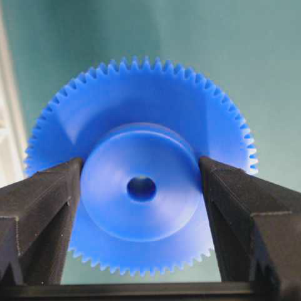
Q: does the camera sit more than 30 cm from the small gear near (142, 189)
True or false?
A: false
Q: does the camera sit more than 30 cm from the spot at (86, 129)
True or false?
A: false
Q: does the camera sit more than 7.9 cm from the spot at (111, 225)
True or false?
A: true
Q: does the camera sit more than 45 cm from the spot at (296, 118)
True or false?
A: false
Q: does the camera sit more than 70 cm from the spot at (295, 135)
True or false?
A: false
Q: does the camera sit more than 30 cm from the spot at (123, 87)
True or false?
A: false
